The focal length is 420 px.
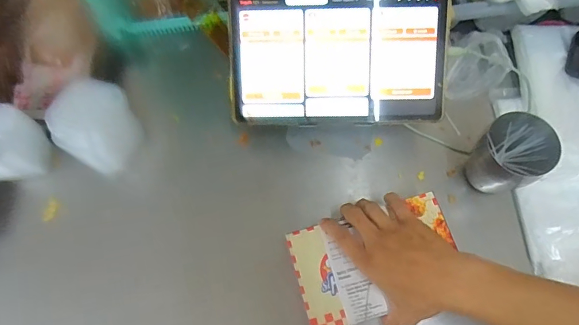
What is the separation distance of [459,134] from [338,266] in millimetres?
255

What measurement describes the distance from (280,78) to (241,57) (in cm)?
5.3

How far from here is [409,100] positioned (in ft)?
1.642

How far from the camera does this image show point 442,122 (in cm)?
56.4

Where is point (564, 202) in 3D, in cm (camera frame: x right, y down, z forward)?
(33.8, 4.8, 51.4)

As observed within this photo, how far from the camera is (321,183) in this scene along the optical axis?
0.566 meters

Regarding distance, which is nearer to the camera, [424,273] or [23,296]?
[424,273]

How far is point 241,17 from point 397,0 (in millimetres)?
183

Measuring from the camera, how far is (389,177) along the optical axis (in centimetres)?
54.7

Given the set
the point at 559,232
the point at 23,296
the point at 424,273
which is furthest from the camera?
the point at 23,296

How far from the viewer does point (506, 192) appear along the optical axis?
20.72 inches

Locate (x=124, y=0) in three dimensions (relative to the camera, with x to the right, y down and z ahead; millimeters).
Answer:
(-241, -237, 602)

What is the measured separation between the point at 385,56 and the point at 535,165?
0.682 ft

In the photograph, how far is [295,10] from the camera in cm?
48.4

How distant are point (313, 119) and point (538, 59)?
0.321 meters

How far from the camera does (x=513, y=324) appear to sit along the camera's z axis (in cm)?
34.8

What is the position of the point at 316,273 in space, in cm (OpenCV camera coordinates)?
(2.9, 11.9, 45.3)

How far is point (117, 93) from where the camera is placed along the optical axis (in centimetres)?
51.4

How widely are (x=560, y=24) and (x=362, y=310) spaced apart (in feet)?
1.625

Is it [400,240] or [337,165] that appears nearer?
[400,240]

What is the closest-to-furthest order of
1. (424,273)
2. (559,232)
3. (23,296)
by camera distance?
1. (424,273)
2. (559,232)
3. (23,296)

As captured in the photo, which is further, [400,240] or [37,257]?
[37,257]

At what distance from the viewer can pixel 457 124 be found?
1.841ft
